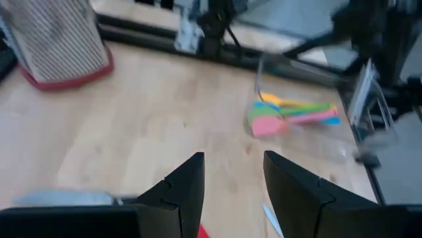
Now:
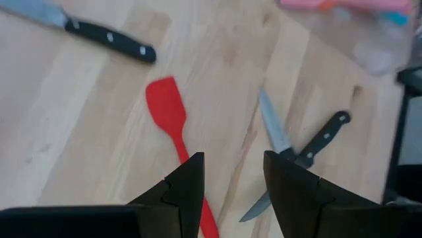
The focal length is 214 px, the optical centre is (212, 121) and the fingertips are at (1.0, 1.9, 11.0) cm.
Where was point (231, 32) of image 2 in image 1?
[228, 167]
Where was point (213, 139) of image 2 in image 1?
out of view
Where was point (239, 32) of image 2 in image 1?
[233, 166]
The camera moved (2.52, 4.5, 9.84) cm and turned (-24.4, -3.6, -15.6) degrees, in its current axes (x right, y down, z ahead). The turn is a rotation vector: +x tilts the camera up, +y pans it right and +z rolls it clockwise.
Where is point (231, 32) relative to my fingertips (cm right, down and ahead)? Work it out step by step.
Same point in image 1: (228, 167)
Lens distortion: small
Without the rotation = (228, 167) rotated by (24.4, 3.6, 15.6) degrees = (241, 80)
Parallax in y = 80 − 32 = 48 px
Pixels from centre = 80 − 121 = -41 px
Depth = (focal length × move down − pixels from centre × move ahead) / parallax = (214 × 4.5 − (-41) × 9.84) / 48 = (963 − (-403.44)) / 48 = 1366.44 / 48 = 28.5 cm
Right of the camera = (x − centre x) × depth / focal length = (231 − 212) × 28.5 / 214 = 2.5 cm
Down from the camera = (y − centre y) × depth / focal length = (32 − 121) × 28.5 / 214 = -11.9 cm
From the fingertips = (right, down, depth) − fingertips = (2.5, -11.9, 28.5) − (1.0, 1.9, 11.0) = (1.5, -13.8, 17.5) cm
Would closing now pinch that exact spot? no
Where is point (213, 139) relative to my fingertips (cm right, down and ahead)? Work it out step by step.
Same point in image 1: out of view, so can't triangulate
Estimated depth ≈ 26.0 cm
Right of the camera = (x − centre x) × depth / focal length = (213 − 212) × 26.0 / 214 = 0.1 cm
Down from the camera = (y − centre y) × depth / focal length = (139 − 121) × 26.0 / 214 = 2.2 cm
From the fingertips = (right, down, depth) − fingertips = (0.1, 2.2, 26.0) − (1.0, 1.9, 11.0) = (-0.9, 0.3, 15.0) cm
Would closing now pinch that exact spot? no
